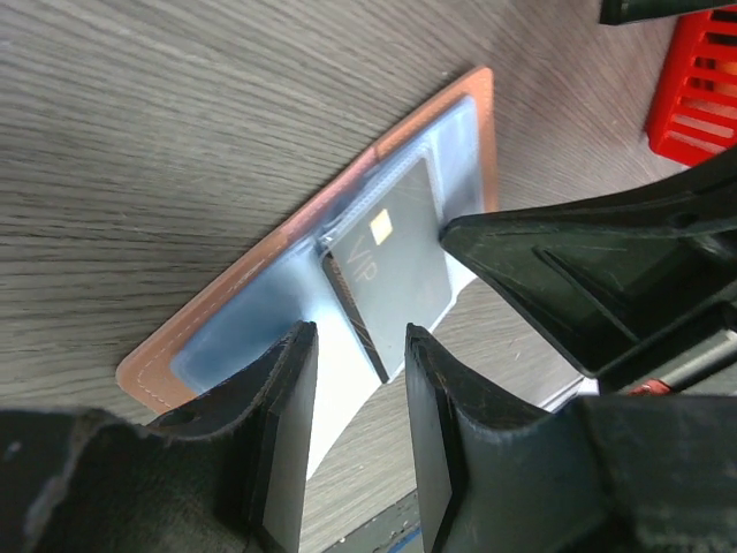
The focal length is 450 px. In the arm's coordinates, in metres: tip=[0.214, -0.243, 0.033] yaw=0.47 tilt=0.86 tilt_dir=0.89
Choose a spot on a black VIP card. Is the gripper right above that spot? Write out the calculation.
Black VIP card: at (385, 267)
Spot straight below the gripper: (331, 317)
Error right in the image ≈ 0.023 m
Error up in the image ≈ 0.012 m
Image right, in the arm's axes = (cos(yaw), sin(yaw)) = (cos(0.47), sin(0.47)) = (0.892, 0.453)
Image up, in the arm's axes = (-sin(yaw), cos(yaw)) = (-0.453, 0.892)
Move = error right * image right + error up * image up = 0.023 * (0.892, 0.453) + 0.012 * (-0.453, 0.892) = (0.015, 0.021) m
Target = tip + move = (0.214, -0.243) + (0.015, 0.021) = (0.229, -0.222) m
Distance to move = sqrt(0.015^2 + 0.021^2) = 0.026 m
Lined up (within 0.02 m)? 0.026 >= 0.02, so no
